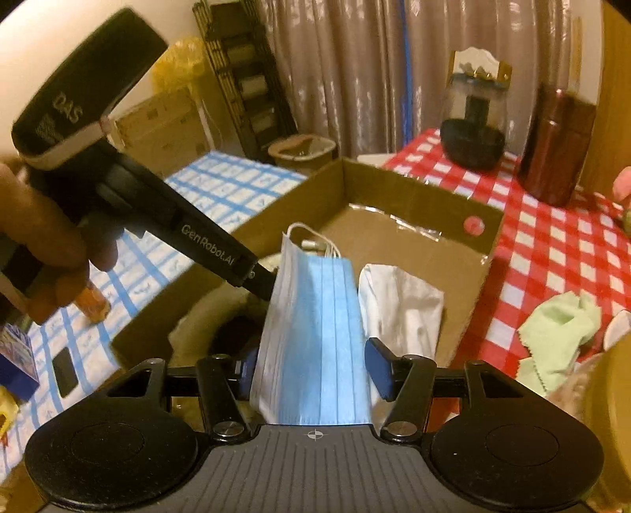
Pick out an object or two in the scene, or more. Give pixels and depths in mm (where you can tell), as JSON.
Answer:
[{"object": "box", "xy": [414, 189], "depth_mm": 325}, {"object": "mask", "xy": [315, 323]}]

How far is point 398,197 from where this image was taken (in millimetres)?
346

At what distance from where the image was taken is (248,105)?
1.791m

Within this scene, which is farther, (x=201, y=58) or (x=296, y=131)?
(x=296, y=131)

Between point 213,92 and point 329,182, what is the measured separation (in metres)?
1.689

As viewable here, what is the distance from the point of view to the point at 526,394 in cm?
6.7

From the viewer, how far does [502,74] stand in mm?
642

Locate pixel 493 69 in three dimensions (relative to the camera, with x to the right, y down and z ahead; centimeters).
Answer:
(59.9, -68.5, 67.8)

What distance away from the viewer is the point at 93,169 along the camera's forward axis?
88 mm

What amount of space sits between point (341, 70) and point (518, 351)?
1797 mm

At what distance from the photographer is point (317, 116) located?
6.044ft

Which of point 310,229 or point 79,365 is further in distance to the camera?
point 79,365

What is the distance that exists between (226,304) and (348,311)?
95 millimetres

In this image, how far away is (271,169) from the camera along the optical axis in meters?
1.128

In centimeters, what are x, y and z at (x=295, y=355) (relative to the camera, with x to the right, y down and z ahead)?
(-1.1, 4.5, 15.8)

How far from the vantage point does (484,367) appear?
0.087 metres

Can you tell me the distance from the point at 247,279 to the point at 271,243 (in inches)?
6.21

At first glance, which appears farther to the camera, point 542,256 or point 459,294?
point 542,256
